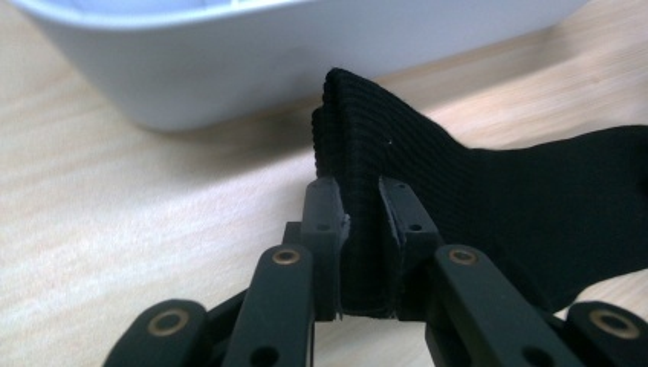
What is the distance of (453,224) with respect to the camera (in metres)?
0.169

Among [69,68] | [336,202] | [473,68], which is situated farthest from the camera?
[473,68]

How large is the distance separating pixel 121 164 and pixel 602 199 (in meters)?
0.262

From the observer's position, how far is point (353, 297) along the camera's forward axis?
93 millimetres

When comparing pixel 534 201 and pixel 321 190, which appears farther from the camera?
pixel 534 201

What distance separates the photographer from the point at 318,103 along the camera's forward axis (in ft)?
0.579

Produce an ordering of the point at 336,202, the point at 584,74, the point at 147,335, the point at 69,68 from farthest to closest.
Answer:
the point at 584,74, the point at 69,68, the point at 336,202, the point at 147,335

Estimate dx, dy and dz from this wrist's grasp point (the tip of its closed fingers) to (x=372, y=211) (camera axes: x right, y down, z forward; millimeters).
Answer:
(5, 1, -15)

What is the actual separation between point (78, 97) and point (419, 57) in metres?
0.170

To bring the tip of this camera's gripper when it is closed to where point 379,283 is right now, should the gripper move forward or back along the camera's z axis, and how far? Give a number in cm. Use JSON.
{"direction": "back", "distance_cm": 1.9}

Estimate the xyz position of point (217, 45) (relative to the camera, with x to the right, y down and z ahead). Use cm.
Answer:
(-3.3, -4.3, 10.3)

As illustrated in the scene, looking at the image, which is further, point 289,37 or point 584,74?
point 584,74

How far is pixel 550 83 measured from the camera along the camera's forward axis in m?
0.220

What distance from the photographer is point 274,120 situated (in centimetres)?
16.8

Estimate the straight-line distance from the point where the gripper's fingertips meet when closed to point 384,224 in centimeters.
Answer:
2.3

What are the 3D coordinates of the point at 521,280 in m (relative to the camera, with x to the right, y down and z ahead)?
(0.103, 0.050, 0.171)

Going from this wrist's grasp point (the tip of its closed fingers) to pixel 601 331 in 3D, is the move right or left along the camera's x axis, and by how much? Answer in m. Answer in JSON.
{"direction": "right", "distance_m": 0.036}

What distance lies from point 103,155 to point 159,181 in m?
0.027

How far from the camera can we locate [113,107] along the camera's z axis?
152mm

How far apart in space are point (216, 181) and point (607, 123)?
10.01 inches

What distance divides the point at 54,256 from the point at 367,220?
12.7cm

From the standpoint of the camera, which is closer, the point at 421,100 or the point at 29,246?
the point at 29,246

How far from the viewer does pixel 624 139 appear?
0.691 feet

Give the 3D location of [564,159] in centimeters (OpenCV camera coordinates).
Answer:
(14.6, -1.5, 20.0)

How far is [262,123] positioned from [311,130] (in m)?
0.025

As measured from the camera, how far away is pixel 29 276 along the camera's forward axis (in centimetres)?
12.8

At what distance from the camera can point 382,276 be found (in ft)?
0.310
